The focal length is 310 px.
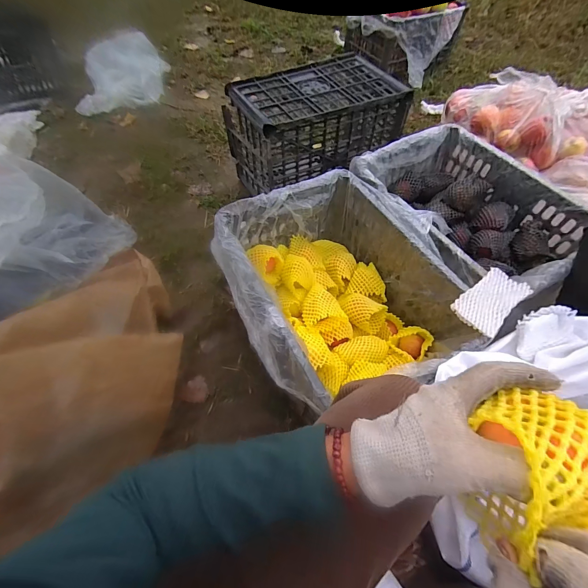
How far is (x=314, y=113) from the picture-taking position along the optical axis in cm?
84.2

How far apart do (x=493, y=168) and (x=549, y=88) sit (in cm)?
53.4

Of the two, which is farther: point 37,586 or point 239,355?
point 239,355

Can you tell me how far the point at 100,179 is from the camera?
112.8 centimetres

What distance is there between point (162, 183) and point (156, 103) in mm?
550

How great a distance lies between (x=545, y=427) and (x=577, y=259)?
0.582 metres

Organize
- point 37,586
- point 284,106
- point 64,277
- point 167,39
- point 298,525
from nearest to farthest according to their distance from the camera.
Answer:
point 37,586 < point 298,525 < point 64,277 < point 284,106 < point 167,39

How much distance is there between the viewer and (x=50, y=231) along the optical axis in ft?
2.327

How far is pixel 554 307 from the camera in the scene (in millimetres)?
522

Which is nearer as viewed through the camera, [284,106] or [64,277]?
[64,277]

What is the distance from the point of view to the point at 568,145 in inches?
38.63

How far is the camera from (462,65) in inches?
65.55

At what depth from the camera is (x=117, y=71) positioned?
4.586 feet

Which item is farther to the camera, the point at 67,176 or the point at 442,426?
the point at 67,176

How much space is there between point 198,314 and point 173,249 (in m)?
0.278

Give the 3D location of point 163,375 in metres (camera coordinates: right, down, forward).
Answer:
(-0.253, 0.158, 0.603)

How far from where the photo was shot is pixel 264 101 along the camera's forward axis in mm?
883

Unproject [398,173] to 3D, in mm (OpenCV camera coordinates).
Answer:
(298, -346, 888)

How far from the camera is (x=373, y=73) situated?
98.3cm

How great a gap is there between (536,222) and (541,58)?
165.5 cm

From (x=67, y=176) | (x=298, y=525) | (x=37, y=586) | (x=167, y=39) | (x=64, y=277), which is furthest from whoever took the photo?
(x=167, y=39)

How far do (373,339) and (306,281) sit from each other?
0.198 metres

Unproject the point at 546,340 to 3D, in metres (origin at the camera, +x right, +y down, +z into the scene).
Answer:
(0.428, 0.079, 0.526)
